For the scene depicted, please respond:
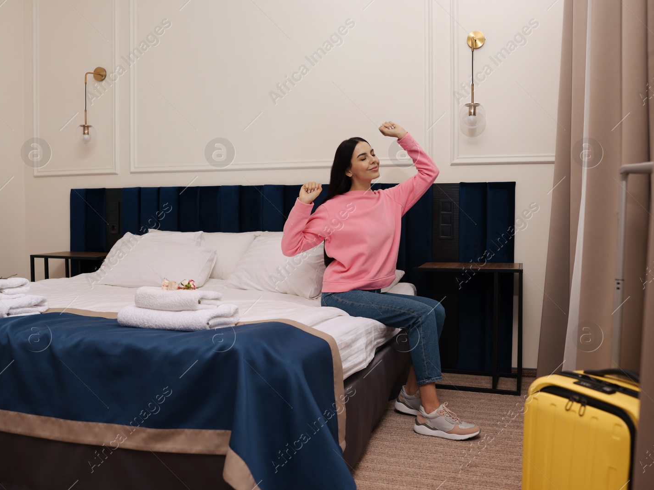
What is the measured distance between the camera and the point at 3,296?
1.88 m

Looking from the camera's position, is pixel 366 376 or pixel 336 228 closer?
pixel 366 376

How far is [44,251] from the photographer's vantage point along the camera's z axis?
4.09 metres

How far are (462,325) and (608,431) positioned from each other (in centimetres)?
204

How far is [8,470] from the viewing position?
5.18ft

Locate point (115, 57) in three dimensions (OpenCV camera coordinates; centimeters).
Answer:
(-159, -141, 378)

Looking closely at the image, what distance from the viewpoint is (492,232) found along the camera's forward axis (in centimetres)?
306

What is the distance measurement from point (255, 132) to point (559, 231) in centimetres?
207

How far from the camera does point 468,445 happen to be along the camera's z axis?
206 cm

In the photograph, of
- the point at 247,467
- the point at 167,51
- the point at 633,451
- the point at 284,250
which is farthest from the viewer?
the point at 167,51

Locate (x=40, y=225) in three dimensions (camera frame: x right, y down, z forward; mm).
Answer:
(-2318, -156, 4074)

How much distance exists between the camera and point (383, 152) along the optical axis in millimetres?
3227

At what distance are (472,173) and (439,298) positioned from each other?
789mm

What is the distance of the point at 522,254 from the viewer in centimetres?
307

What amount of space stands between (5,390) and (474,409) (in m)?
1.97

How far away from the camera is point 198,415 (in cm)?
141

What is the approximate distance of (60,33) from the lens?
393 centimetres

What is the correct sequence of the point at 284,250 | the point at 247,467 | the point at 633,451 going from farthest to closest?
the point at 284,250
the point at 247,467
the point at 633,451

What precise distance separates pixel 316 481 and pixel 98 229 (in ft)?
10.1

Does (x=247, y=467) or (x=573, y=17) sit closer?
(x=247, y=467)

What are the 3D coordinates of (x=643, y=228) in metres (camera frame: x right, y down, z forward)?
(0.76, -0.04, 1.26)

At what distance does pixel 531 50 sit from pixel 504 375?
1919 mm

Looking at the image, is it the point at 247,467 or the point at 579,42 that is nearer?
the point at 247,467
